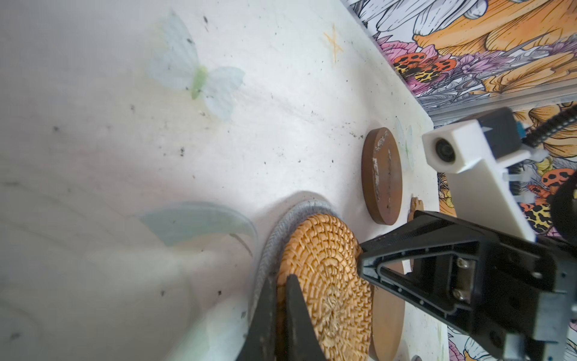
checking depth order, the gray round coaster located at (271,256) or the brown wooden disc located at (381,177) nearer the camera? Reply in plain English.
The gray round coaster is the nearer one.
